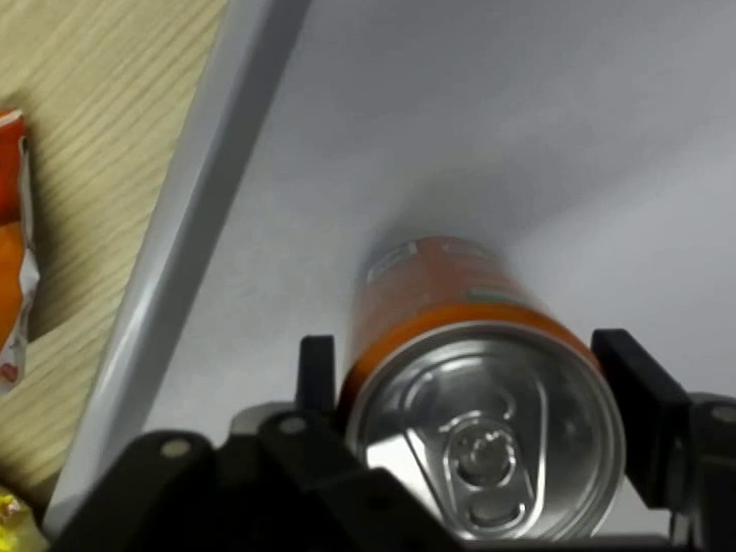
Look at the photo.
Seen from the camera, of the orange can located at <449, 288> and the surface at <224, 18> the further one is the surface at <224, 18>.
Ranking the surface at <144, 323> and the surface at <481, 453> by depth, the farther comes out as the surface at <144, 323>.
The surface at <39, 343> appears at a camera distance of 10.2 inches.
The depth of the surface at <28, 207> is 9.0 inches.
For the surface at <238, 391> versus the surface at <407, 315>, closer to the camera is the surface at <407, 315>.
